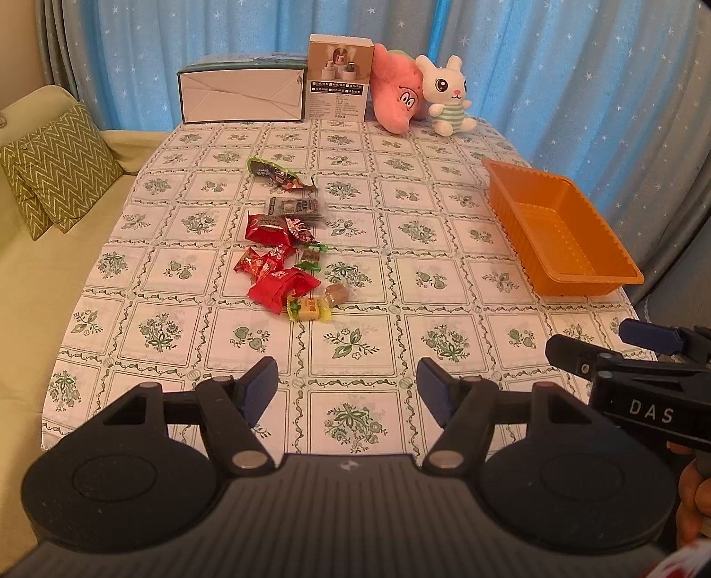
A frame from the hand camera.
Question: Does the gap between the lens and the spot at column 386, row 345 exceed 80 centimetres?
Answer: no

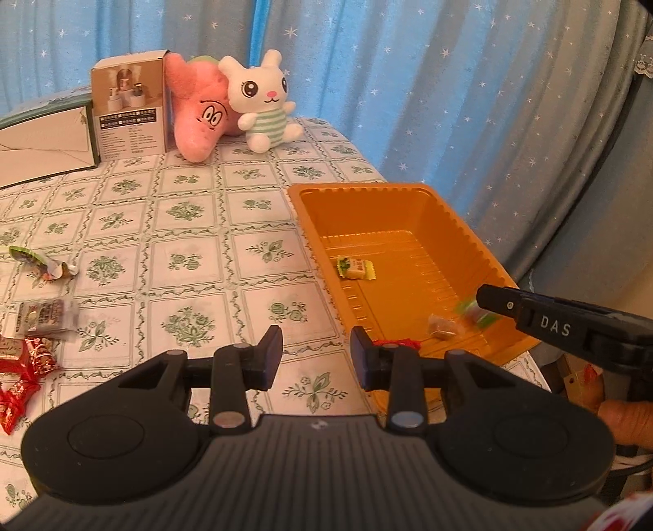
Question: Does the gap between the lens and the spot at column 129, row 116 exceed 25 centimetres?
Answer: yes

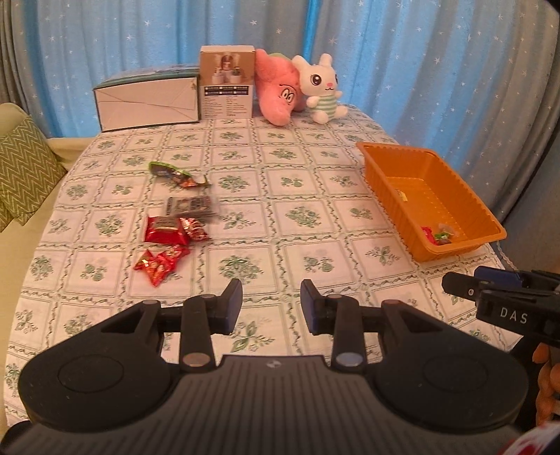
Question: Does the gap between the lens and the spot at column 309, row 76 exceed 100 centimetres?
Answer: no

